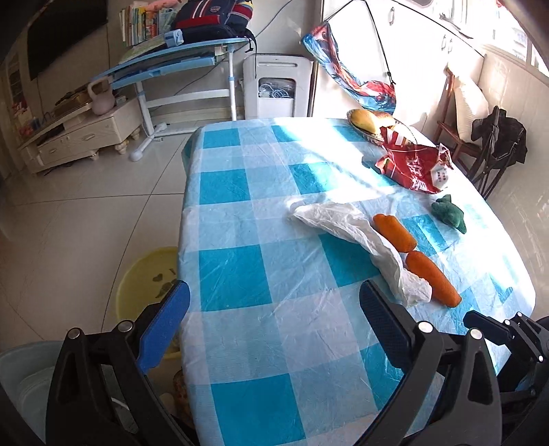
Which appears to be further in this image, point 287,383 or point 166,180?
point 166,180

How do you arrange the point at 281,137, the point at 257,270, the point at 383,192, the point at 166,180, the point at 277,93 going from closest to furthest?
the point at 257,270 < the point at 383,192 < the point at 281,137 < the point at 166,180 < the point at 277,93

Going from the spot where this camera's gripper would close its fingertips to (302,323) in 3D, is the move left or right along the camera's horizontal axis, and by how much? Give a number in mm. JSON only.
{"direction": "right", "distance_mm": 22}

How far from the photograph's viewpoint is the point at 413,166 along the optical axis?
25.3 centimetres

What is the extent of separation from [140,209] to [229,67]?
833 mm

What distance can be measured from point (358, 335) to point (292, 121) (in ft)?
1.139

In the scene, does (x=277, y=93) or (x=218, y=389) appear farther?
(x=277, y=93)

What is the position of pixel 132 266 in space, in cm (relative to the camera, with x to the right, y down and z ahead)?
(-27.9, 8.7, 34.8)

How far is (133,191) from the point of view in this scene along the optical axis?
860 mm

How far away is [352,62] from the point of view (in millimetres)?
810

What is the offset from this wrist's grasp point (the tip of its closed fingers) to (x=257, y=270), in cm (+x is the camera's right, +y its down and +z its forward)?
(-1.3, 0.5, 4.3)

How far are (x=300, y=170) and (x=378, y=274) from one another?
158 mm

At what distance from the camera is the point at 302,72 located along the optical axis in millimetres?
899

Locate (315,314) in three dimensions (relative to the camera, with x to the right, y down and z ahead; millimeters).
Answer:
(33, 71, 151)

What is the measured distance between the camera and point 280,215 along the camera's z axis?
21.3 centimetres

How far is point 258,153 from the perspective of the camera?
0.282 metres

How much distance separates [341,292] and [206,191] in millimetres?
175

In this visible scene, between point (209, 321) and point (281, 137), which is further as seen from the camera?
point (281, 137)

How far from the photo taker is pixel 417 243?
0.197 m

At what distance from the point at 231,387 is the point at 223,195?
18.5 cm

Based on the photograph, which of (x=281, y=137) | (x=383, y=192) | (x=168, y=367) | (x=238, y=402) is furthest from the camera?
(x=168, y=367)

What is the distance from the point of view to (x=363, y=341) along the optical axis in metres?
0.134

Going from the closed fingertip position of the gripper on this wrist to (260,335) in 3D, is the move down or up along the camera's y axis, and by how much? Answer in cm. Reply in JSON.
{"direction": "down", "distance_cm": 4.7}

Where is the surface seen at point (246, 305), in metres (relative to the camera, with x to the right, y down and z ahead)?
(-0.020, 0.063, 0.153)

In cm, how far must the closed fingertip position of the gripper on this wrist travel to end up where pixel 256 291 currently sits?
3.9

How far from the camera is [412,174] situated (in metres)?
0.245

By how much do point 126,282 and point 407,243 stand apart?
460 millimetres
